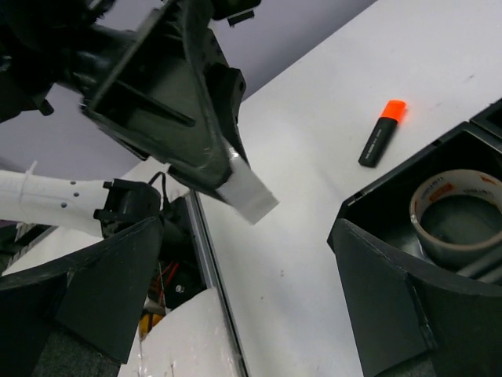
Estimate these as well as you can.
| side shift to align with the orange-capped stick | 189 mm right |
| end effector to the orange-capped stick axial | 265 mm |
